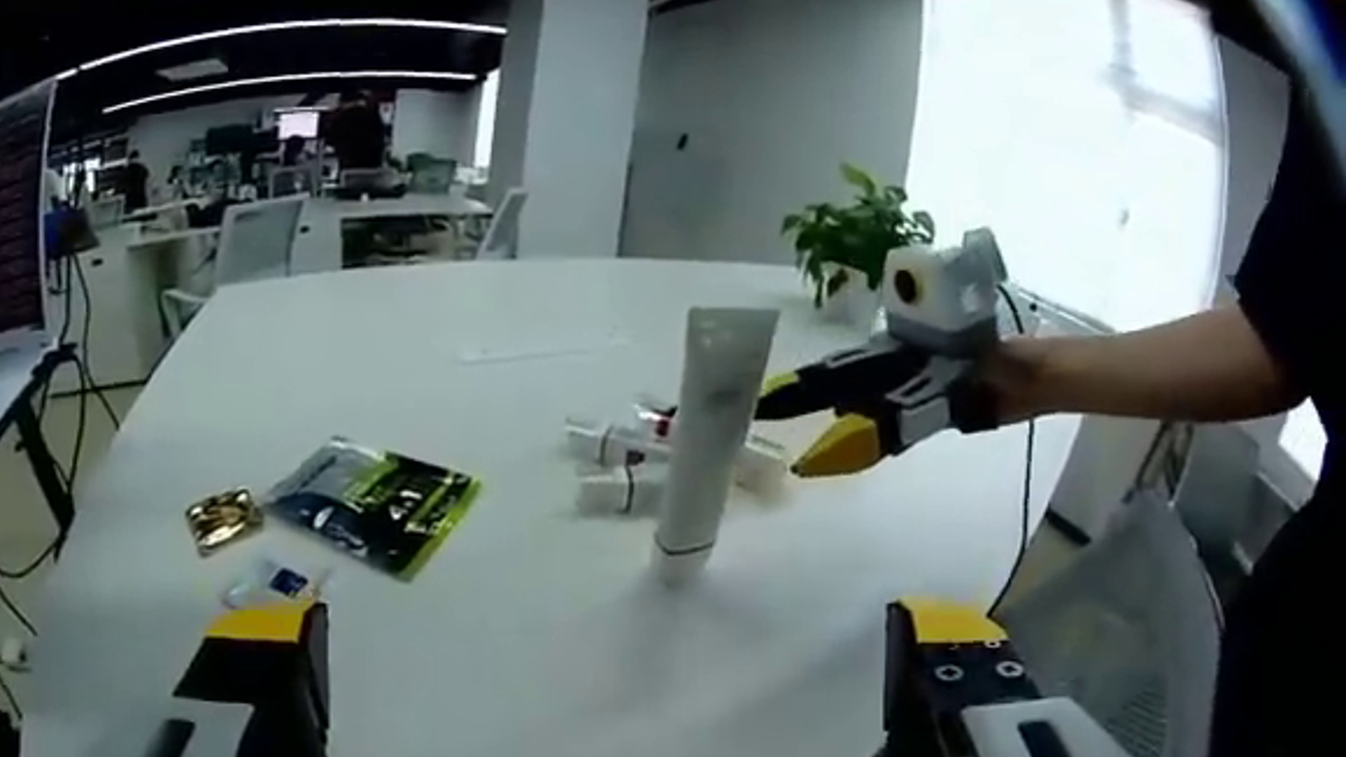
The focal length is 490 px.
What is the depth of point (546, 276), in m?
1.080
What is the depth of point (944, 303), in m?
0.243
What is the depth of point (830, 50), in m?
2.286
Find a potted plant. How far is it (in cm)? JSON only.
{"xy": [841, 241], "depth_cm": 96.2}
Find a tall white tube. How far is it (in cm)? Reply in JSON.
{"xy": [727, 345], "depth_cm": 24.8}
